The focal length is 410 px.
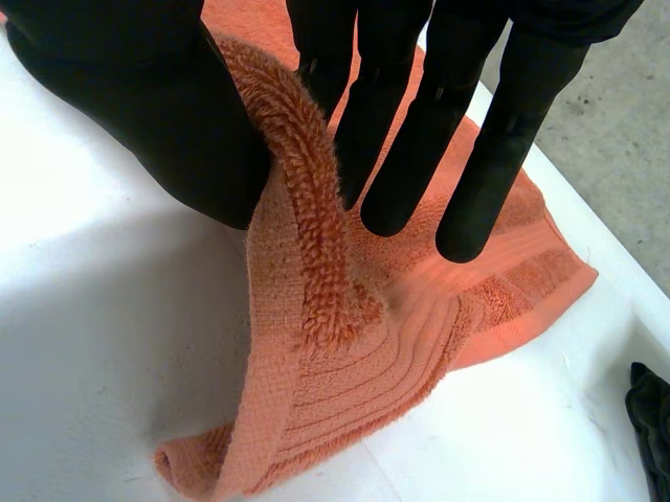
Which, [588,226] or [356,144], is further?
[588,226]

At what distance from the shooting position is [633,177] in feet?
1.68

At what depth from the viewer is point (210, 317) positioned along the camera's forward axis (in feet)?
0.45

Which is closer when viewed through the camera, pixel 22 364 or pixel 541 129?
pixel 22 364

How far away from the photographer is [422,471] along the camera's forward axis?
6.06 inches

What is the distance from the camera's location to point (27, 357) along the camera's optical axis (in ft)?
0.35

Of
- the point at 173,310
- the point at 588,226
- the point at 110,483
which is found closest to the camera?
the point at 110,483

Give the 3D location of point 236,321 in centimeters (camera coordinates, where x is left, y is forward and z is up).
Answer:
(3.3, 14.3, -2.6)

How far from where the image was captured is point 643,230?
52.1cm

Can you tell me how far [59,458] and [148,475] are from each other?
2.2cm

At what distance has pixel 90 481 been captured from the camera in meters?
0.10

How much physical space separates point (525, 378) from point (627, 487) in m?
0.08

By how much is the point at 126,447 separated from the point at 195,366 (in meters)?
0.03

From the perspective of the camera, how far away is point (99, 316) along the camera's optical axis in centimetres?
12.1

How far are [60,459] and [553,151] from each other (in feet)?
2.05

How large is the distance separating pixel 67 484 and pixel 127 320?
0.04m

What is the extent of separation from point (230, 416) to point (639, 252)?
1.953 ft

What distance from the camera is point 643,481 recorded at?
0.785ft

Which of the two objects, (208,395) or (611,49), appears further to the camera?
(611,49)

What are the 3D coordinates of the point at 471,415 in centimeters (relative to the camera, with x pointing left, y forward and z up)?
(-6.4, 18.6, -7.6)

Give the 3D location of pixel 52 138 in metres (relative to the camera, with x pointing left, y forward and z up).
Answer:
(0.096, 0.141, 0.038)

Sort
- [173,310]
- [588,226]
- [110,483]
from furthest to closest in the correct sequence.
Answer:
[588,226] > [173,310] > [110,483]

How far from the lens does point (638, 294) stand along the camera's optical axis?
0.44 meters
